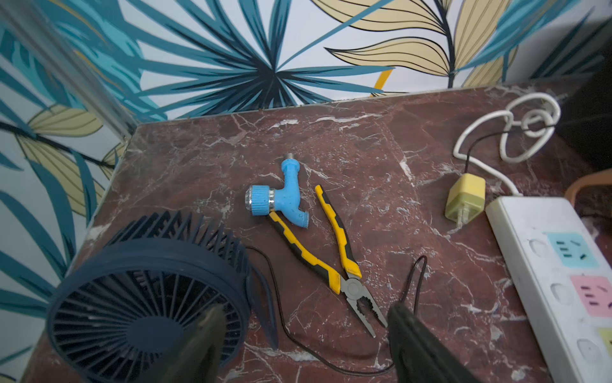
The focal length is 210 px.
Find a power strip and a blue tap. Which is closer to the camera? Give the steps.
Power strip: pixel (526, 216), depth ≈ 24.6 cm
Blue tap: pixel (264, 200), depth ≈ 27.2 cm
Depths: 24.6 < 27.2
Answer: power strip
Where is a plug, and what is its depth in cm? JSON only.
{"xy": [466, 193], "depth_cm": 25.2}
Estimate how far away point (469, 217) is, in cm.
25.9
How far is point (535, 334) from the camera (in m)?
0.215
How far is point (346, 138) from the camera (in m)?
0.363
